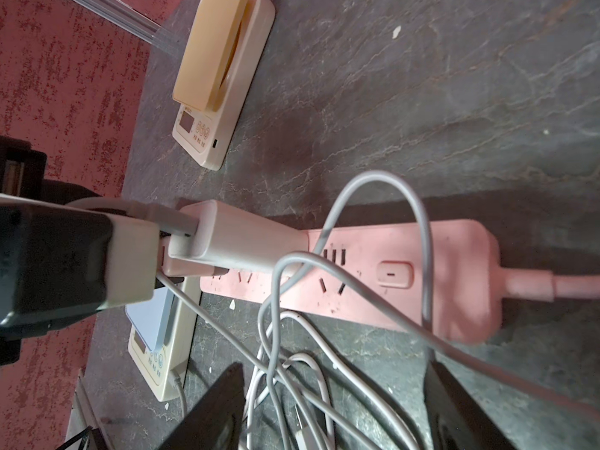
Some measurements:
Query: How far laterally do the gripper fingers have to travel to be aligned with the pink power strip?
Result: 21 mm to the right.
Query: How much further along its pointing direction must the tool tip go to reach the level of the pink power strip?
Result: 54 mm.
